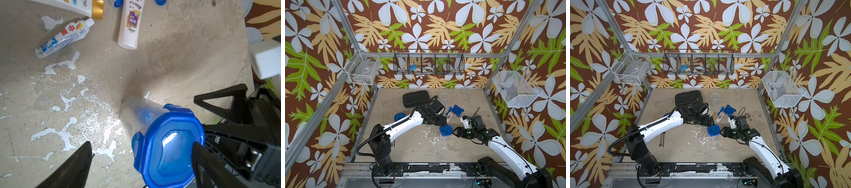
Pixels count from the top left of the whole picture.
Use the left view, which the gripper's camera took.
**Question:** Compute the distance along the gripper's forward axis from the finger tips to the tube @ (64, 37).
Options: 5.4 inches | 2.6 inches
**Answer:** 5.4 inches

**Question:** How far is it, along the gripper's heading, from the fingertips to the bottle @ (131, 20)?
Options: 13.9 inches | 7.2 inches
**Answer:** 7.2 inches

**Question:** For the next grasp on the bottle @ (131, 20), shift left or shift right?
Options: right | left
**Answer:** left

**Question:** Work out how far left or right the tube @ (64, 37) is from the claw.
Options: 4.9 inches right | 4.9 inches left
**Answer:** 4.9 inches left

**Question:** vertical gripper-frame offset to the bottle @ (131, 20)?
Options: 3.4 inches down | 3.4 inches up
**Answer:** 3.4 inches up

